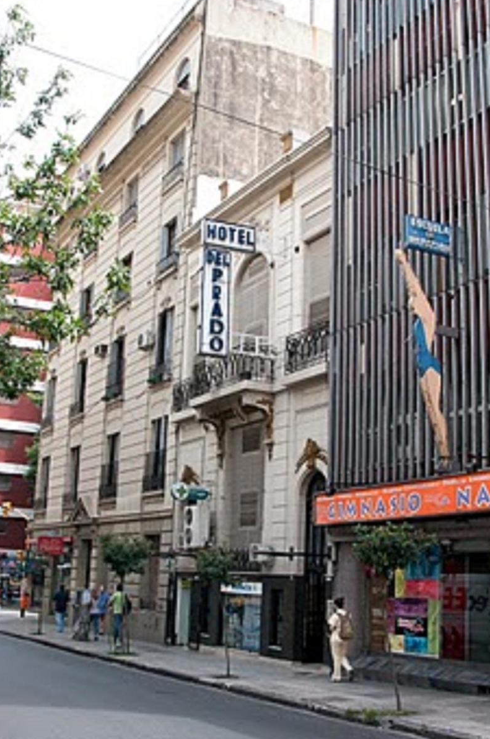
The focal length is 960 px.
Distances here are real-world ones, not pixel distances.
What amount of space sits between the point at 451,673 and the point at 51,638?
52.1ft

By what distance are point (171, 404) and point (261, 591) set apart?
27.9 feet

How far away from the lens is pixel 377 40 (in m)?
22.7

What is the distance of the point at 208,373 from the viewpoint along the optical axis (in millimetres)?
26581

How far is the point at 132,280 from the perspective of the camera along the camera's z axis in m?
35.1

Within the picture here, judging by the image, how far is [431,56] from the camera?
20.6m

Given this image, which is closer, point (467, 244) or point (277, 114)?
point (467, 244)

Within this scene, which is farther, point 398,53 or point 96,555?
point 96,555

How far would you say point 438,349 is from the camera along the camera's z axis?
18548mm

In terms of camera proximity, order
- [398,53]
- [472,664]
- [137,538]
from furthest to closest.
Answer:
[137,538], [398,53], [472,664]

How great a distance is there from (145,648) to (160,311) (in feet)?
36.6

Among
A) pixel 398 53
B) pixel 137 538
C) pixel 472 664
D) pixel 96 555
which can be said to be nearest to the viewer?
pixel 472 664

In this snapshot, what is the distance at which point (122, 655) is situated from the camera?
2304 centimetres

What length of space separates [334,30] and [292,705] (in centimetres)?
1683

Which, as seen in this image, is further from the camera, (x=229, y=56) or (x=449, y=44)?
(x=229, y=56)

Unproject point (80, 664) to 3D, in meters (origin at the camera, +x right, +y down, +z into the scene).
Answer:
(-3.62, 6.47, 20.98)

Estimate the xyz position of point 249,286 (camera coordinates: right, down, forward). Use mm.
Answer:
(136, -2316, 26760)

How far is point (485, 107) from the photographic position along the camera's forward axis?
1856 centimetres

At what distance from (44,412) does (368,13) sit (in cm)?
2636

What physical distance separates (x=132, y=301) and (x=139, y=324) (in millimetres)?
1373

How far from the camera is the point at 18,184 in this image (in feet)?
48.1

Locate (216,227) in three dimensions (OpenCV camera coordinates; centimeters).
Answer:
(-73, -363, 2450)

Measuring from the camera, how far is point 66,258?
15.7 meters
